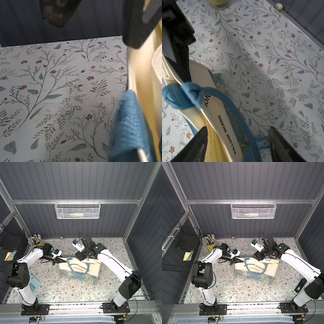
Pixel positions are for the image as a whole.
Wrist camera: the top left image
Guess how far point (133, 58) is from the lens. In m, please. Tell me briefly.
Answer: Along the camera's viewing axis, point (133, 58) is 0.105 m out.
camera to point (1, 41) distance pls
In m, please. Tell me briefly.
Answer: Measured from the camera, point (1, 41) is 0.867 m away.
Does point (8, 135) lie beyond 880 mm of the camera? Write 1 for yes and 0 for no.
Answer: 0
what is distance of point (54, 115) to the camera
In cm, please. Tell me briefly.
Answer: The distance from the camera to point (54, 115) is 47.6 cm.
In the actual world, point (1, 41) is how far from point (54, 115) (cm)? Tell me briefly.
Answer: distance from point (1, 41) to point (54, 115) is roughly 47.0 cm
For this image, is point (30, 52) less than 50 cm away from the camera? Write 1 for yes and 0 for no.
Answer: 0
